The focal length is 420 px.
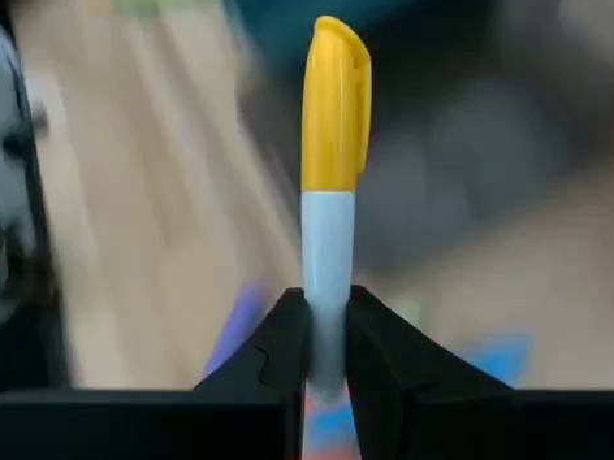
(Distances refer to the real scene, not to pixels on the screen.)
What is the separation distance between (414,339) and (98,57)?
514 millimetres

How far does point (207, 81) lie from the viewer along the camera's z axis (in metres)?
0.395

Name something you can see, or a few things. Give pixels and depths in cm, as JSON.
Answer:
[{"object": "yellow-capped marker", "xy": [331, 165], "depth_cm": 8.9}]

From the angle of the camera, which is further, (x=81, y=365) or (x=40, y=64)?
(x=40, y=64)

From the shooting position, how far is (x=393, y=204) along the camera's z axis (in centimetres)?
29.0

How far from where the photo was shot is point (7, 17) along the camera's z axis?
0.526 metres

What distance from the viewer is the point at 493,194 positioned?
27.3 centimetres

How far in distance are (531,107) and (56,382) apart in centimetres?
40.1

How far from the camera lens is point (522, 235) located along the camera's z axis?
0.851 ft

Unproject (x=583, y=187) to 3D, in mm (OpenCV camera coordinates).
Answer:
(164, -25, 259)

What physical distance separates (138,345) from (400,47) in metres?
0.305

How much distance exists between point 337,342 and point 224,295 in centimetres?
22.1

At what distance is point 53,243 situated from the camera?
374 mm

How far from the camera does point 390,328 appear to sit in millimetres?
80

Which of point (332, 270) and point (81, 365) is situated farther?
point (81, 365)

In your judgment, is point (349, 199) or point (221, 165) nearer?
point (349, 199)

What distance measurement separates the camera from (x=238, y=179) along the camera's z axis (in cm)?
33.8

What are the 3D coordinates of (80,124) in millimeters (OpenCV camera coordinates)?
(-242, -113, 428)
